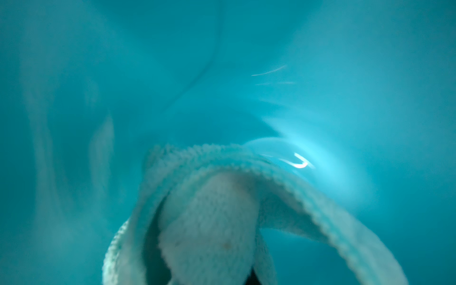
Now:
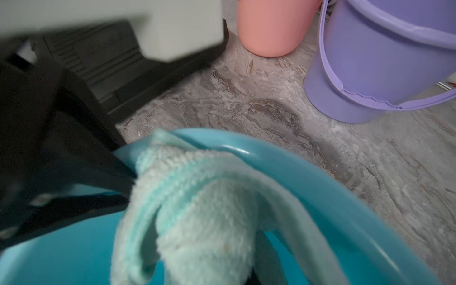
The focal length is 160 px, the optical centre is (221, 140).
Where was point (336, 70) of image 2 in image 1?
out of view
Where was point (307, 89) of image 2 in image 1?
out of view
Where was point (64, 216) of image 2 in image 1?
moved
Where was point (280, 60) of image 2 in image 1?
out of view
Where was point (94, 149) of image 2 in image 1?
moved
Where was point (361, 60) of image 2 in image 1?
out of view
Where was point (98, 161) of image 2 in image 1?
moved
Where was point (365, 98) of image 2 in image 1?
out of view
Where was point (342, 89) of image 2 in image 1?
out of view
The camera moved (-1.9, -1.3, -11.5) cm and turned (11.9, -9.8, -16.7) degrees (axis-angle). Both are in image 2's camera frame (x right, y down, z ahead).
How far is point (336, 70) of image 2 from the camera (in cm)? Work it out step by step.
Same point in image 1: out of view, so can't triangulate
Estimated depth ≈ 24.9 cm
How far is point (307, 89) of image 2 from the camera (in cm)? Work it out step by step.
Same point in image 1: out of view, so can't triangulate
Estimated depth ≈ 34.2 cm
